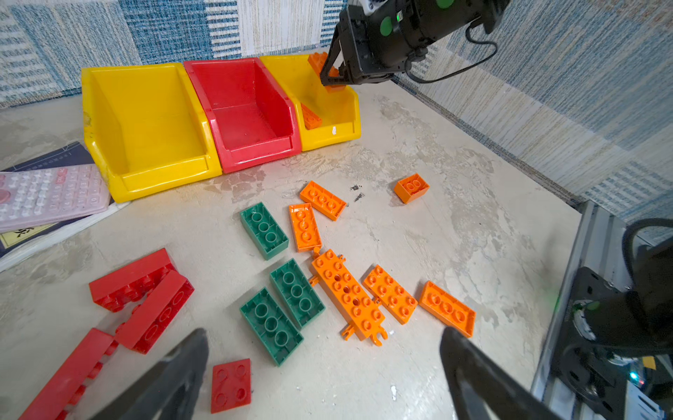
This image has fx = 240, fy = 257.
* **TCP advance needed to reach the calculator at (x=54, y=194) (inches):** 7
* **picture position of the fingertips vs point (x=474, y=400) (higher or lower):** higher
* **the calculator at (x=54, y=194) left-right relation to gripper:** left
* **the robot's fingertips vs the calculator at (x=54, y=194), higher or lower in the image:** lower
